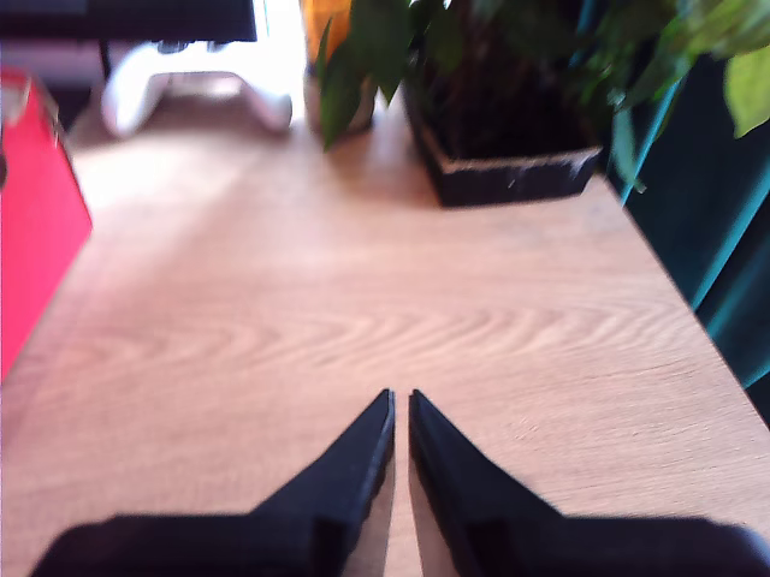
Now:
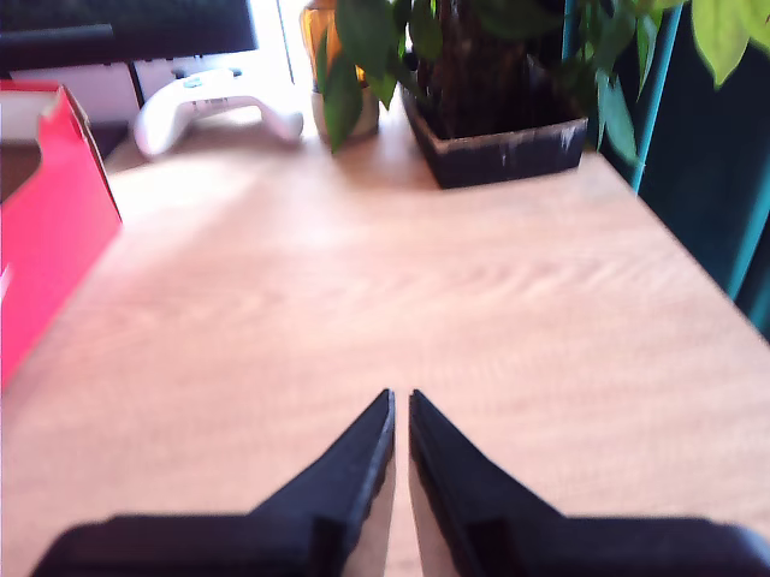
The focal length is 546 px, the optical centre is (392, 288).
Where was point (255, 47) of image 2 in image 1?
[253, 38]
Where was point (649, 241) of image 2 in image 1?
[652, 290]
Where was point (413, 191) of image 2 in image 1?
[412, 207]
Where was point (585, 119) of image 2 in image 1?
[598, 149]
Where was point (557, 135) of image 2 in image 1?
[568, 162]
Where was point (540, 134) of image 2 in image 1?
[552, 160]
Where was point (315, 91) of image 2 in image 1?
[309, 74]
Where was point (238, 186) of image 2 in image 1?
[221, 183]
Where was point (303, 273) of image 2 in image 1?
[299, 304]
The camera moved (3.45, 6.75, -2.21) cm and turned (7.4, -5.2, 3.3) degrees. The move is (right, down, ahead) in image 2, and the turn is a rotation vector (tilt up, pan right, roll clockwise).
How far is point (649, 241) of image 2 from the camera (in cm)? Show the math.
Match in image 1: (652, 290)
Lens distortion: small
Without the rotation = (652, 290) rotated by (-7.4, 5.2, -3.3) degrees = (720, 345)
Parallax in y = 345 - 241 = 104 px
Pixels from centre = 345 - 288 = 57 px
Depth = (focal length · move down - pixels from centre · move ahead) / parallax = (546 · 6.75 - 57 · (-2.21)) / 104 = (3685.5 - (-125.97)) / 104 = 3811.47 / 104 = 36.6 cm
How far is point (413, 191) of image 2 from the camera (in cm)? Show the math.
Match in image 1: (412, 207)
Lens distortion: small
Without the rotation = (412, 207) rotated by (-7.4, 5.2, -3.3) degrees = (459, 275)
Parallax in y = 275 - 191 = 84 px
Pixels from centre = 275 - 288 = -13 px
Depth = (focal length · move down - pixels from centre · move ahead) / parallax = (546 · 6.75 - (-13) · (-2.21)) / 84 = (3685.5 - 28.73) / 84 = 3656.77 / 84 = 43.5 cm
